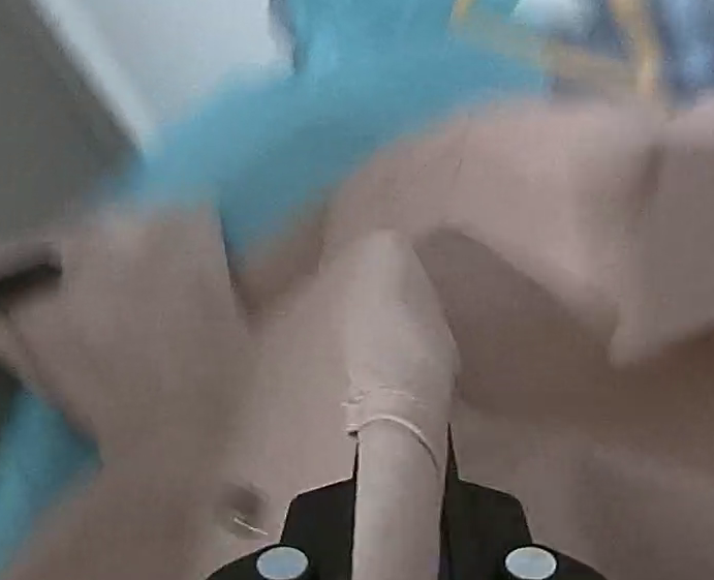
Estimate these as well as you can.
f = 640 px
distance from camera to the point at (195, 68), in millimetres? 844mm
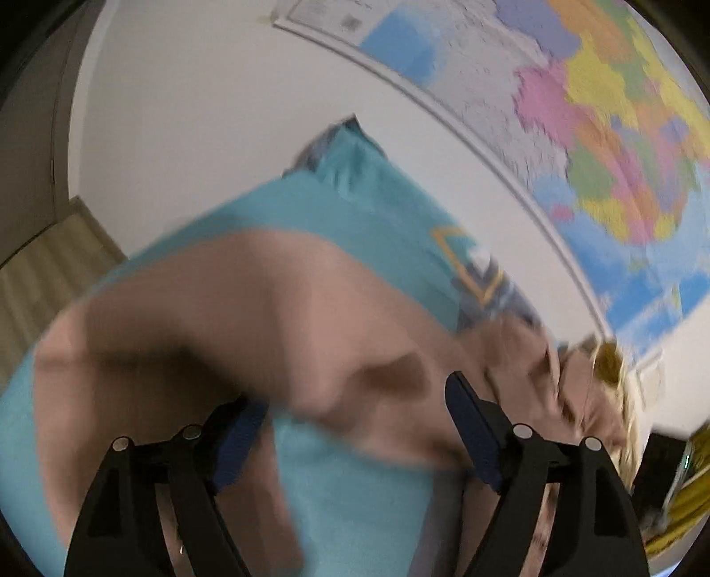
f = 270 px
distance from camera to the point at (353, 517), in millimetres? 114mm
